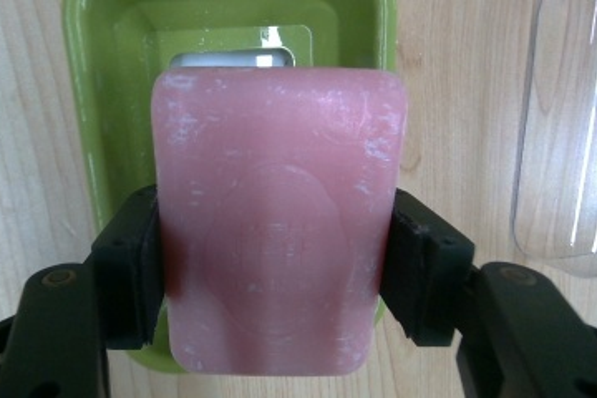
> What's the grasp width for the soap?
approximately 4.6 centimeters
